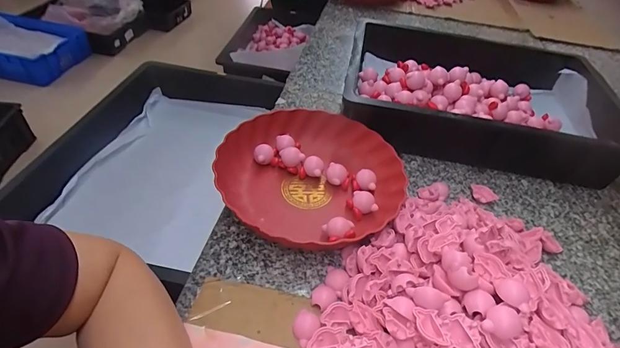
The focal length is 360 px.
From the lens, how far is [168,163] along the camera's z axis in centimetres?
89.5

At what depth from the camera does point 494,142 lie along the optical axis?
20.58 inches

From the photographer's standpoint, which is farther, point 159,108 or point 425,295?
point 159,108

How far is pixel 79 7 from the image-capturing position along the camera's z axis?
5.761 ft

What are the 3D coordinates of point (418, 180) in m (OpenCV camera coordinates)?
(0.159, 0.010, 0.537)

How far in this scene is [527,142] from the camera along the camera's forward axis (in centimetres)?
51.3

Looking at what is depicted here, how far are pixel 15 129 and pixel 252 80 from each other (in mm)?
1056

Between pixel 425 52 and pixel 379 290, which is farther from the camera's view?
pixel 425 52

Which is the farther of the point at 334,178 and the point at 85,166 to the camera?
the point at 85,166

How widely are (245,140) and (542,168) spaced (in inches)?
17.52

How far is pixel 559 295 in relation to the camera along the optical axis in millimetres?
393

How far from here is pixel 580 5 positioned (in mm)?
1176

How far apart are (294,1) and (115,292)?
115.0 cm

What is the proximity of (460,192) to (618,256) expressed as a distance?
0.206m

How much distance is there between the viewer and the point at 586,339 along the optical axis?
34.6 cm

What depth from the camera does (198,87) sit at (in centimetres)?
93.3

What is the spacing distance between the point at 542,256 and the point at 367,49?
453mm

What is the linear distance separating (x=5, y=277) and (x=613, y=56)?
1212 mm

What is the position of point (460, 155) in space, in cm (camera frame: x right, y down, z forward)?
(23.0, -2.9, 55.9)

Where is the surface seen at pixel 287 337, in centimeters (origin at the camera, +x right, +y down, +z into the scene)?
(-2.1, 15.9, 35.3)

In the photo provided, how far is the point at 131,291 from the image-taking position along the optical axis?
0.301 meters

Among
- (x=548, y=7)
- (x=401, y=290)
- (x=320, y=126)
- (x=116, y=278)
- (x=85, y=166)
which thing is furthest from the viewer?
(x=548, y=7)

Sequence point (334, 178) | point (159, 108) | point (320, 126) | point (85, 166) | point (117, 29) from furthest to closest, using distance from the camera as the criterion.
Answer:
point (117, 29)
point (159, 108)
point (85, 166)
point (320, 126)
point (334, 178)
